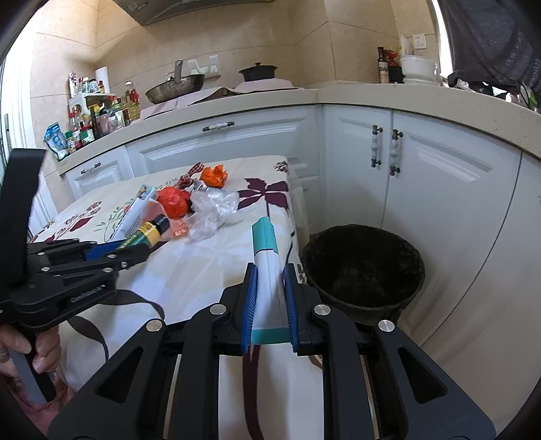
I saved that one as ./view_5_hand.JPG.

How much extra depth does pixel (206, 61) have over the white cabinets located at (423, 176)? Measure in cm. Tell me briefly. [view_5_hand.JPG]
By about 54 centimeters.
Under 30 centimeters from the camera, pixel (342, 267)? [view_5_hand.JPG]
No
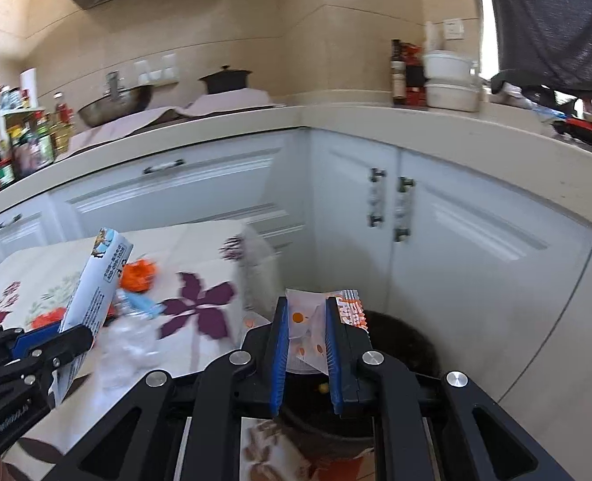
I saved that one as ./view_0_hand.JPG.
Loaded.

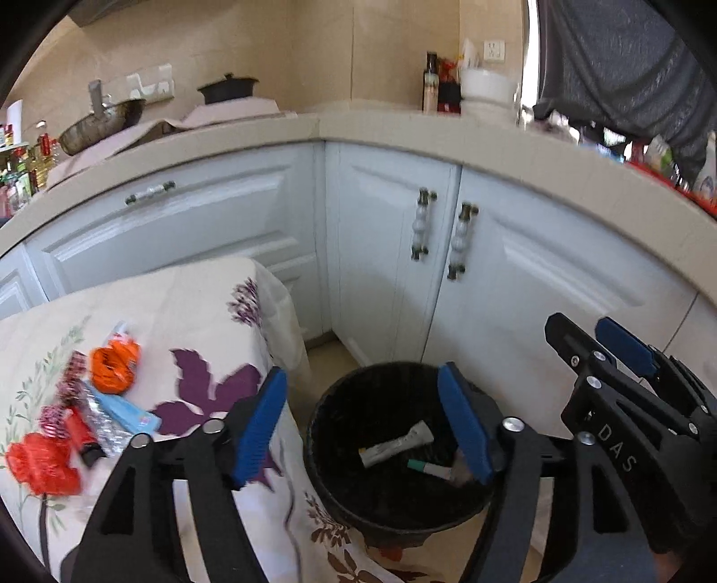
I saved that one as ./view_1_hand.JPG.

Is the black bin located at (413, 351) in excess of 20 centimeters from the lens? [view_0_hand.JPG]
Yes
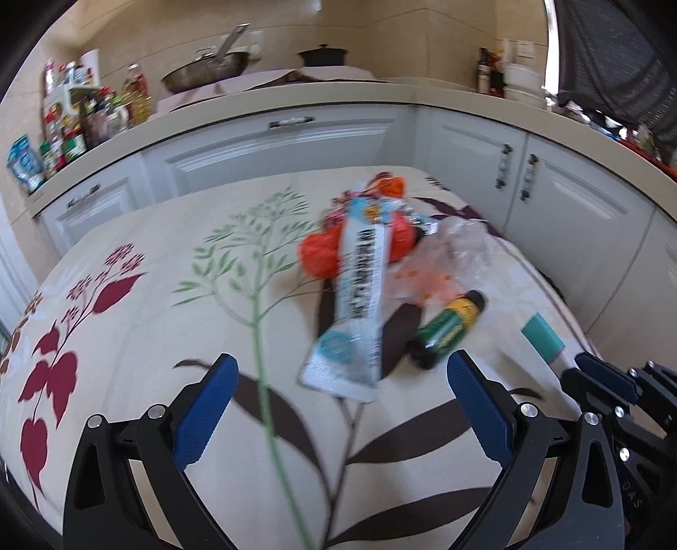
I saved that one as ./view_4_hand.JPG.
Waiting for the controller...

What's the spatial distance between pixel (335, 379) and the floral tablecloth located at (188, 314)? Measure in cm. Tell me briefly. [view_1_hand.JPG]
approx 69 centimeters
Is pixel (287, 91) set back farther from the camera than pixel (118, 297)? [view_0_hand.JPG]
Yes
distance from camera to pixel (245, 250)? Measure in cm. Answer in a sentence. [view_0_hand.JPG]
It's 46 centimeters away.
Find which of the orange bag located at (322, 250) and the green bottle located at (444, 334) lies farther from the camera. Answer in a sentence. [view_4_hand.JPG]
I think the orange bag.
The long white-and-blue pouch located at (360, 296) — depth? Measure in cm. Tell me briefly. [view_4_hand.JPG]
About 15 centimeters from the camera.
